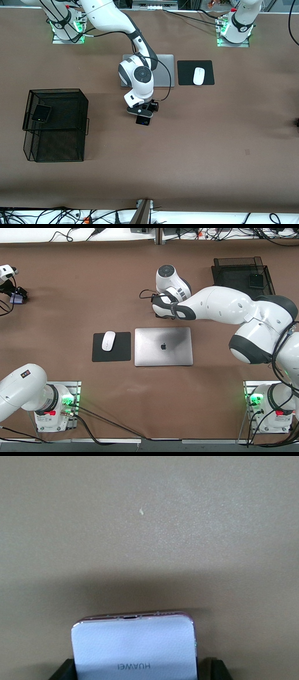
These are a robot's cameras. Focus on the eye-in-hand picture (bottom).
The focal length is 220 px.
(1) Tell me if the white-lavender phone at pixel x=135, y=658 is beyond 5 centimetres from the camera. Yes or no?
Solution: Yes.
